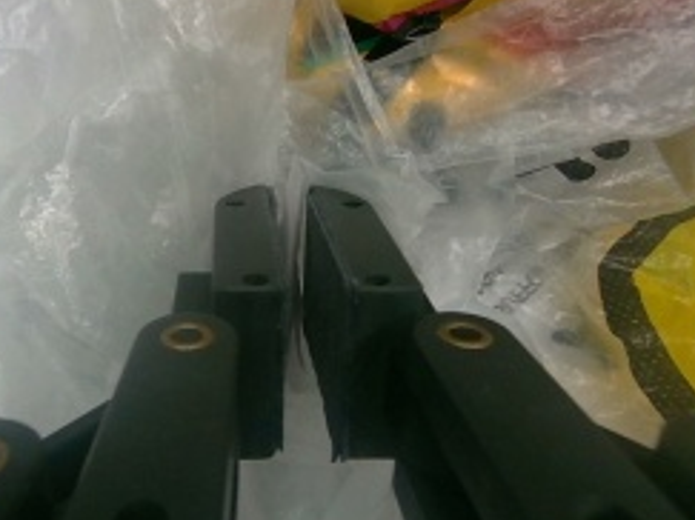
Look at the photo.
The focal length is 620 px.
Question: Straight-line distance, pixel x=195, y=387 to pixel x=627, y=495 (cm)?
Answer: about 4.3 centimeters

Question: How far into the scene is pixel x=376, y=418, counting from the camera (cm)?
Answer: about 8.5 centimeters

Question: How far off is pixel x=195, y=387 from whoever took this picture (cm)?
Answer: about 6.9 centimeters

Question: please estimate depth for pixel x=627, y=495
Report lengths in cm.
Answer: about 5.9 centimeters

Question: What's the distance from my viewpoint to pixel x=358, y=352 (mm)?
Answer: about 83 millimeters

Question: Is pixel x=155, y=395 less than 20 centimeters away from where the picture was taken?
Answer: yes

